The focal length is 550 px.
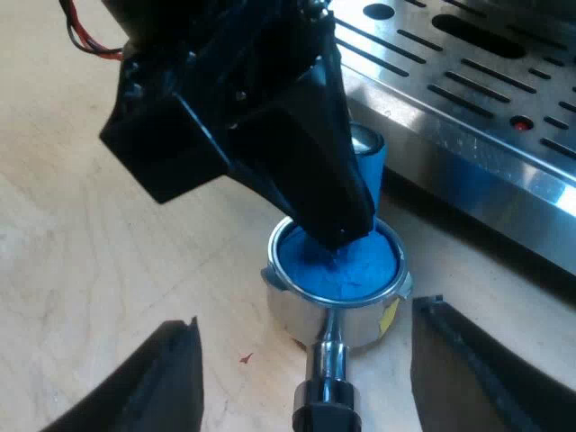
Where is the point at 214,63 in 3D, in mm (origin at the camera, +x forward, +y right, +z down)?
(141, -21, -41)

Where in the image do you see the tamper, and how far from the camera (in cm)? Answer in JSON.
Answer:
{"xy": [351, 270], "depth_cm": 21.7}

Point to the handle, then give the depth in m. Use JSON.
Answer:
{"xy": [325, 408], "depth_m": 0.202}

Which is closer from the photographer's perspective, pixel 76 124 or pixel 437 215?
pixel 437 215

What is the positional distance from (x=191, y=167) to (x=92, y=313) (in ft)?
0.52

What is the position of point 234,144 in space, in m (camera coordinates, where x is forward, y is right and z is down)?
(0.157, -0.018, -0.023)

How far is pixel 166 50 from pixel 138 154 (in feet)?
0.12

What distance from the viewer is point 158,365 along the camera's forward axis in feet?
0.32

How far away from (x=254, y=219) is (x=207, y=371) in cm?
8.9

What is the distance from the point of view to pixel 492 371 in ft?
0.29

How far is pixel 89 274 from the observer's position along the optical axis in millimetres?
274

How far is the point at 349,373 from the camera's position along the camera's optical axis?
23.9cm

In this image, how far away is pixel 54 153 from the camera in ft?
1.08

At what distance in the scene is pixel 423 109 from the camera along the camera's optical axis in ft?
0.88

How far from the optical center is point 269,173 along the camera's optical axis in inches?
6.73

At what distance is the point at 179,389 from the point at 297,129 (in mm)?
80

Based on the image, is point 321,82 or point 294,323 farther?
point 294,323

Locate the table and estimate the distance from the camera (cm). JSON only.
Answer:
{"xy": [90, 270], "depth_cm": 27.5}

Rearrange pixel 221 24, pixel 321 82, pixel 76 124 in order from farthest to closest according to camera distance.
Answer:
pixel 76 124, pixel 321 82, pixel 221 24

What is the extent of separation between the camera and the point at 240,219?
0.973ft

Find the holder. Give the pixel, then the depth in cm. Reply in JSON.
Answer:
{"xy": [288, 310], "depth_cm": 21.8}
